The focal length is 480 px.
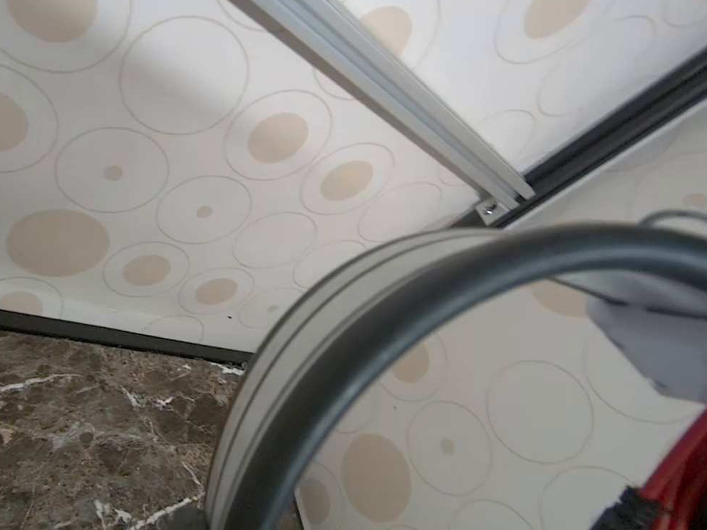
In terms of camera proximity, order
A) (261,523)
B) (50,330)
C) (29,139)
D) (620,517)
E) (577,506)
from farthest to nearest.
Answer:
(577,506)
(50,330)
(29,139)
(620,517)
(261,523)

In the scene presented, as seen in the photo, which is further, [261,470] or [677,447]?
[677,447]

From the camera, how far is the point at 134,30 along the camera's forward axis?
312 mm

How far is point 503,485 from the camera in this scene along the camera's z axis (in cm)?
62.1

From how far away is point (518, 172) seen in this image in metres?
0.65

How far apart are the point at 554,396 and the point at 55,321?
57.1 cm

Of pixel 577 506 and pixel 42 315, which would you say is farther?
pixel 577 506

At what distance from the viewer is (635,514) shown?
6.05 inches

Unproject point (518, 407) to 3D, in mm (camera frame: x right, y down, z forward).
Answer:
(175, 152, 632)

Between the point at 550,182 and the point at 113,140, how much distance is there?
19.43 inches

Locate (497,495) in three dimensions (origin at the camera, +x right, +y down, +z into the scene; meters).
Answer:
(0.151, 0.245, 0.622)

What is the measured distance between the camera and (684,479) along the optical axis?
152 millimetres

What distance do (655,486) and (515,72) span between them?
0.42 metres

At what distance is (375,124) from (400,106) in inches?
2.39

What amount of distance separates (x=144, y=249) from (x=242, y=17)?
0.26 metres

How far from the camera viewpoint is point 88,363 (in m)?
0.50

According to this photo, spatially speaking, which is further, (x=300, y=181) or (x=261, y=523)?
(x=300, y=181)

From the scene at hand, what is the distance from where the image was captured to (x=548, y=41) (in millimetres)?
490

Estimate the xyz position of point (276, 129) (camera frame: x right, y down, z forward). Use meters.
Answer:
(-0.073, -0.117, 0.442)

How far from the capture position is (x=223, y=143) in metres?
0.43

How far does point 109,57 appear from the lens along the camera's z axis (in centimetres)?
31.8

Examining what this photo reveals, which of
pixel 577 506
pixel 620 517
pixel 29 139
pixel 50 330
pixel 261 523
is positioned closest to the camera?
pixel 261 523

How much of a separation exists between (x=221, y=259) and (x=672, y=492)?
0.48 m
